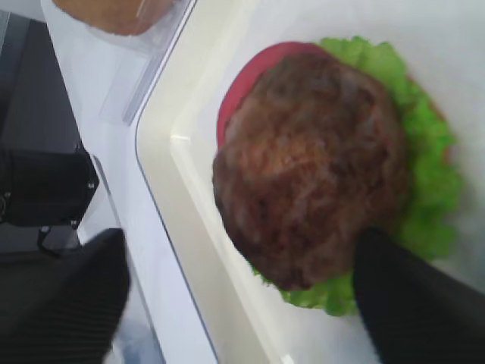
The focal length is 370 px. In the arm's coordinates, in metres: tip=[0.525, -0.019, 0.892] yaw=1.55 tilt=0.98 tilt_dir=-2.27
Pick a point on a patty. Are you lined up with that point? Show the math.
Patty: pixel (311, 159)
Spot straight below the gripper: (298, 245)
Gap right in the picture ≈ 0.008 m
Gap up in the picture ≈ 0.032 m
Picture right, in the arm's axes = (cos(yaw), sin(yaw)) = (cos(1.55), sin(1.55)) = (0.021, 1.000)
Picture up, in the arm's axes = (-sin(yaw), cos(yaw)) = (-1.000, 0.021)
Move = gap right × picture right + gap up × picture up = 0.008 × (0.021, 1.000) + 0.032 × (-1.000, 0.021) = (-0.032, 0.009) m
New position = tip + move = (0.525, -0.019) + (-0.032, 0.009) = (0.493, -0.010) m
Distance to move = √((-0.032)² + 0.009²) = 0.033 m
Lined up (within 0.02 m)? 0.033 ≥ 0.02, so no
